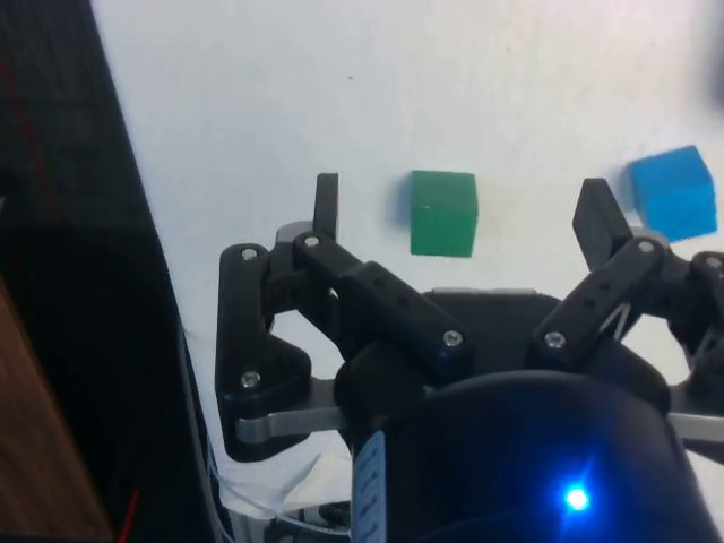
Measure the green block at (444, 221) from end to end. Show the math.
True span ≈ 6.6 cm
Endpoints: (444, 172), (444, 255)
Apparent span = 255 - 172 = 83 px
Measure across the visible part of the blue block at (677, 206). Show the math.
True span ≈ 6.6 cm
Endpoints: (665, 153), (685, 238)
Apparent span = √((685 - 665)² + (238 - 153)²) = 87 px
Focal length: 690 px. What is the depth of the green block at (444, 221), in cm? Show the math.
Distance = focal length · true span / apparent span = 690 · 6.6 / 83 = 54.9 cm
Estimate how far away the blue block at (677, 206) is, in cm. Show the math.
Distance = focal length · true span / apparent span = 690 · 6.6 / 87 = 52.3 cm
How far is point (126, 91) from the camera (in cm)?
52.8
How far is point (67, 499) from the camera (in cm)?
99.7
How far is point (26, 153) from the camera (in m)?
1.52
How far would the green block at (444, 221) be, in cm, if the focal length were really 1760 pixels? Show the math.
Distance = focal length · true span / apparent span = 1760 · 6.6 / 83 = 140.0 cm
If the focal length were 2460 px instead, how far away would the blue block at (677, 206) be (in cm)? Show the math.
Distance = focal length · true span / apparent span = 2460 · 6.6 / 87 = 186.6 cm
